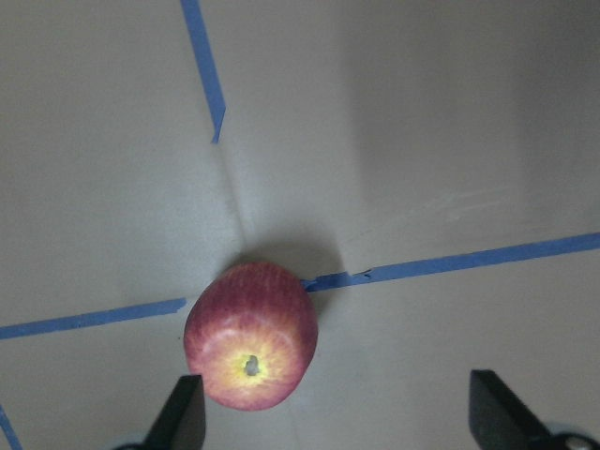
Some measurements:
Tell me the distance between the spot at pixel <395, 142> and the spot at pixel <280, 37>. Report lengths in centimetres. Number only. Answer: 8.4
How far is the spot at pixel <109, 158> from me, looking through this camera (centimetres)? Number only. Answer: 26.6
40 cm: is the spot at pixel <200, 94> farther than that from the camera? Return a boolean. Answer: False
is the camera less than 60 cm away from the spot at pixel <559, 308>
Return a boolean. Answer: True
